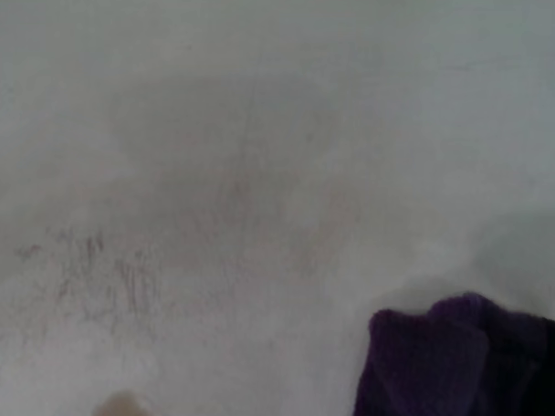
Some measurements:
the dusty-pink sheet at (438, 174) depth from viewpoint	no dusty-pink sheet visible
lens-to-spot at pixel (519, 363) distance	20.9cm
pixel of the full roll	not in the image
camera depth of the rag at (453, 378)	20.1cm
